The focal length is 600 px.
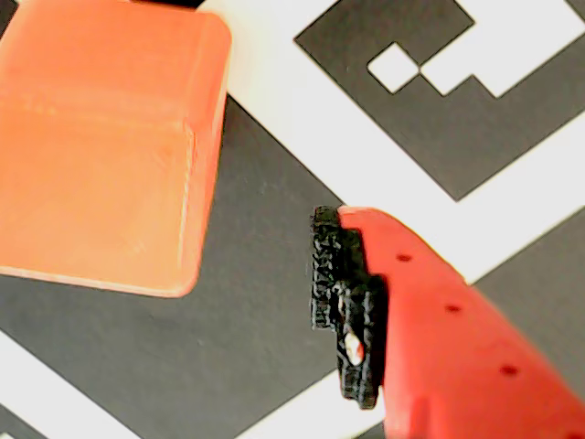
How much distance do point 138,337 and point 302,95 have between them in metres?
0.117

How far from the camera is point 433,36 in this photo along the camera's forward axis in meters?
0.184

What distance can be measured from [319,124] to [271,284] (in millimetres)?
63

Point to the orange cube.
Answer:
(101, 146)

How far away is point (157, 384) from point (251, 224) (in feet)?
0.283

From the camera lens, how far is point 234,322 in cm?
23.1

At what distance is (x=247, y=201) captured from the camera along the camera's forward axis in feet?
0.687

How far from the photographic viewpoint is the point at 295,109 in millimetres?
196

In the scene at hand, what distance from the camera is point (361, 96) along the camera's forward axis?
19.3 cm

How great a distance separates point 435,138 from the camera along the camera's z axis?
0.198 m

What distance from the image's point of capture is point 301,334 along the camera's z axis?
0.758 ft

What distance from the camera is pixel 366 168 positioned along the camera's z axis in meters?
0.204

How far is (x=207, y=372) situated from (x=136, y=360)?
3.0 centimetres

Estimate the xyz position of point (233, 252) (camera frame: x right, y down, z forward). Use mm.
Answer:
(-29, 13, 218)

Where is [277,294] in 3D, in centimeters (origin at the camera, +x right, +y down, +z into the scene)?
(-1.3, 2.9, 22.4)
